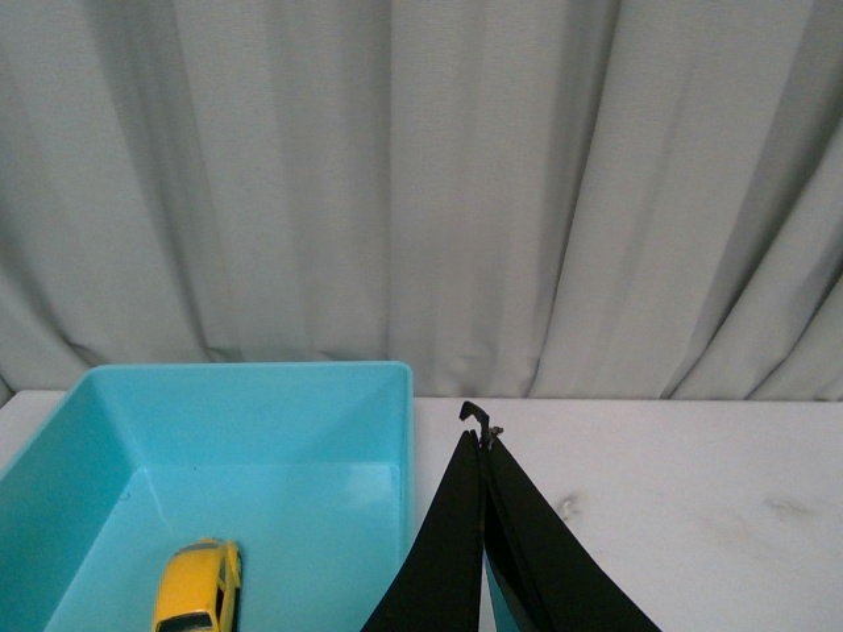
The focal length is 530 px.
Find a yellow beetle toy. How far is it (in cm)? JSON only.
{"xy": [196, 587], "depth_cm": 30.5}
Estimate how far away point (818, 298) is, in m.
0.45
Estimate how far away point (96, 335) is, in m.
0.46
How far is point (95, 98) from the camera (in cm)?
31.9
